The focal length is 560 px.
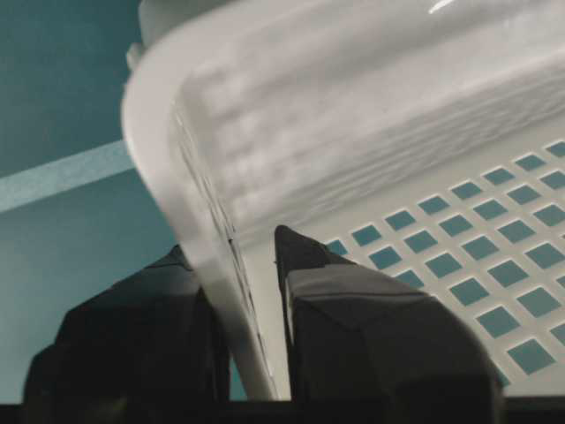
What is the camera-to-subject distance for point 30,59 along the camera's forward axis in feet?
0.604

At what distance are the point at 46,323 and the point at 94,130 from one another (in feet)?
0.285

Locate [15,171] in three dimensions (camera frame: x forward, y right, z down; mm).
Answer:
(199, -91, -13)

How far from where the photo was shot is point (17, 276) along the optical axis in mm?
218

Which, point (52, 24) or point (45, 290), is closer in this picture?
point (52, 24)

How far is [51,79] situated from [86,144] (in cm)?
2.6

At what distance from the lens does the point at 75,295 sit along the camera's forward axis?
231 millimetres

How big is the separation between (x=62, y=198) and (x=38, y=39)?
59 millimetres

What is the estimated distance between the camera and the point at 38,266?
8.64 inches

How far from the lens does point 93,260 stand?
227 millimetres

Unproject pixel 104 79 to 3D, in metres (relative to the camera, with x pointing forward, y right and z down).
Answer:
(0.196, -0.058, -0.045)

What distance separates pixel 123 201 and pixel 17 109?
5.1 centimetres

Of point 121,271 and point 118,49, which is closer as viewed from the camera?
point 118,49

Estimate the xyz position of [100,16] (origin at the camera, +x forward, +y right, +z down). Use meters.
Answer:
(0.185, -0.057, -0.064)

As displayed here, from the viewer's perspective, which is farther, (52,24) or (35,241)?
(35,241)

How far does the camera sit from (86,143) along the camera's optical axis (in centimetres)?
20.4

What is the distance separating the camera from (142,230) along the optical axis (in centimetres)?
22.9

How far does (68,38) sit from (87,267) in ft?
0.298

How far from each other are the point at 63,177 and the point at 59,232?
0.023m

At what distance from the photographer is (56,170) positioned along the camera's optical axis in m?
0.204

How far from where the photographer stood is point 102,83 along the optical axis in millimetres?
196
